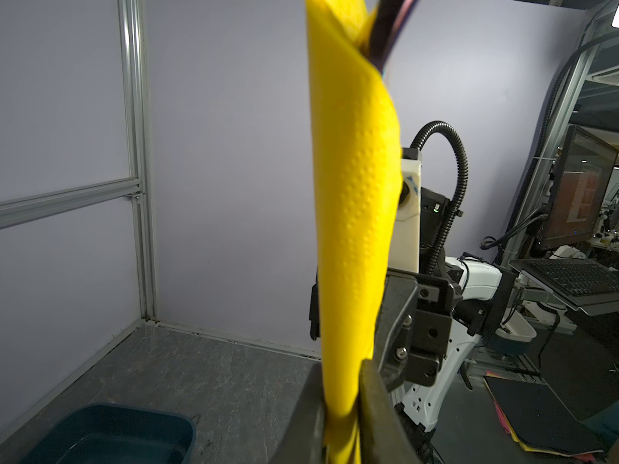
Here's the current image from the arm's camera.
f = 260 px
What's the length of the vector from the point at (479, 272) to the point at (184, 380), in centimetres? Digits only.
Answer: 71.1
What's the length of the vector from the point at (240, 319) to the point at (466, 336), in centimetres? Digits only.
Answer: 65.8
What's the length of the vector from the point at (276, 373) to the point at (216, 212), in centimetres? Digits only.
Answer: 45.3
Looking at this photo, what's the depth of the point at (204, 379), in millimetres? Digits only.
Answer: 699
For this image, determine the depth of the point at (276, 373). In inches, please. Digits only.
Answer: 28.9
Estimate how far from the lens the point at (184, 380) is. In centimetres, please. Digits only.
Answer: 68.9
